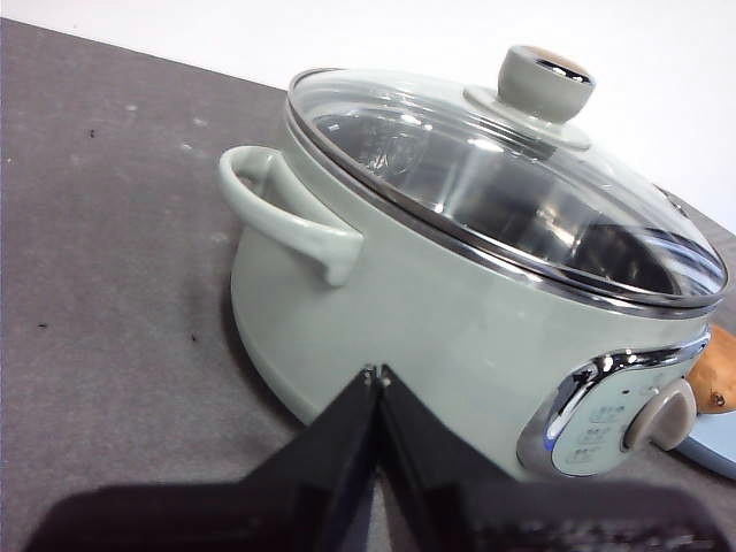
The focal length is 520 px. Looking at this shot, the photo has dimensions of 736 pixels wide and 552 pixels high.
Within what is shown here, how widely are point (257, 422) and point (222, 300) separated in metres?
0.095

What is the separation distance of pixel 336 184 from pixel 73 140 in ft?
1.095

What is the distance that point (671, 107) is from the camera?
0.931 meters

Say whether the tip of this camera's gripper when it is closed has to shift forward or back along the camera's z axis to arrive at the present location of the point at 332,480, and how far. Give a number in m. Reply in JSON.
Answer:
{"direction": "back", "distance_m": 0.054}

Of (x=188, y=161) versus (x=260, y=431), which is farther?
(x=188, y=161)

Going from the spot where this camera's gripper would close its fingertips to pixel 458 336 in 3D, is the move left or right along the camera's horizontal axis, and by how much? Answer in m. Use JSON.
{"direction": "right", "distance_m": 0.030}

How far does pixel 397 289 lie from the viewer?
0.195 meters

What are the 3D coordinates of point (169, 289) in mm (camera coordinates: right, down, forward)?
(-126, 8, 320)

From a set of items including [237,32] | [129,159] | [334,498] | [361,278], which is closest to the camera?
[334,498]

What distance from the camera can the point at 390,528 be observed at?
10.7 cm

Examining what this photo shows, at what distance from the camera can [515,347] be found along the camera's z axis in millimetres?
191

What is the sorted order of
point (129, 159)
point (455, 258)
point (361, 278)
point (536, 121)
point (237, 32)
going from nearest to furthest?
1. point (455, 258)
2. point (361, 278)
3. point (536, 121)
4. point (129, 159)
5. point (237, 32)

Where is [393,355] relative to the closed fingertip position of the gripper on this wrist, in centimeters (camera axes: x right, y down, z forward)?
(0.7, 0.5, 7.4)

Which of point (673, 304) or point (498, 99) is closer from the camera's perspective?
point (673, 304)

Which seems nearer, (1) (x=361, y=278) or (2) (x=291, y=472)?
(2) (x=291, y=472)

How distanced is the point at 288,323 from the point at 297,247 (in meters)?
0.054

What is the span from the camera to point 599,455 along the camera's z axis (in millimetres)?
228

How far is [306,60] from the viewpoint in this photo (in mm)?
741

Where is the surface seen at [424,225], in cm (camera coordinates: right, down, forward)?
(1.7, -1.8, 18.0)

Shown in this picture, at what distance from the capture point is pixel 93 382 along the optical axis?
0.250 metres

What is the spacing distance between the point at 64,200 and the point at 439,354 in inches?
11.60

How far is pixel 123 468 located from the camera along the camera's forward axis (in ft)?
0.728

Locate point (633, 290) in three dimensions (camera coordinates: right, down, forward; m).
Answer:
(0.091, 0.005, 0.187)

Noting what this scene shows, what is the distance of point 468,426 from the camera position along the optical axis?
0.692ft

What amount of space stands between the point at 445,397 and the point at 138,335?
0.571 ft

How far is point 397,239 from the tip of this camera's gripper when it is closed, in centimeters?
6.8

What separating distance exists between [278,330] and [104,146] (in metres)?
0.295
